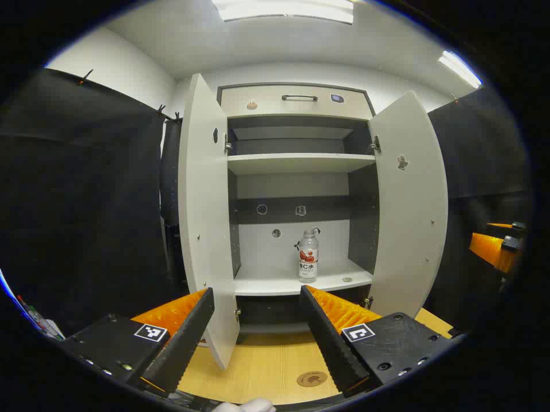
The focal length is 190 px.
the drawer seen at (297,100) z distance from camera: 0.49 metres
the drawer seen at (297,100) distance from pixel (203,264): 0.57 metres
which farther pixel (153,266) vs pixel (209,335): pixel (153,266)
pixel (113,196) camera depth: 0.59 metres
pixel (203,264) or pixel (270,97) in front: pixel (203,264)
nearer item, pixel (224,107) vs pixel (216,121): pixel (216,121)
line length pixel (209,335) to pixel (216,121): 0.52 metres
